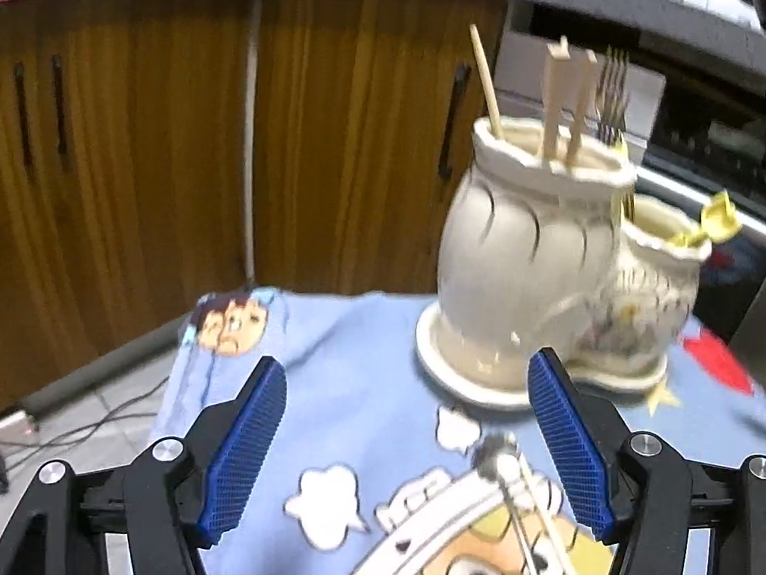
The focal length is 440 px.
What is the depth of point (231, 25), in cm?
64.8
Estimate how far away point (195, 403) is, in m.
0.202
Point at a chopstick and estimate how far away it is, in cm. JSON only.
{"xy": [486, 72], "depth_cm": 20.8}
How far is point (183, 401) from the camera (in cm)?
20.4
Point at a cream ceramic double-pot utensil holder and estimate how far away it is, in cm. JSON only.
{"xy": [529, 238], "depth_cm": 18.5}
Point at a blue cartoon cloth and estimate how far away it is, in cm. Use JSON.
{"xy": [372, 573], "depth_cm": 14.9}
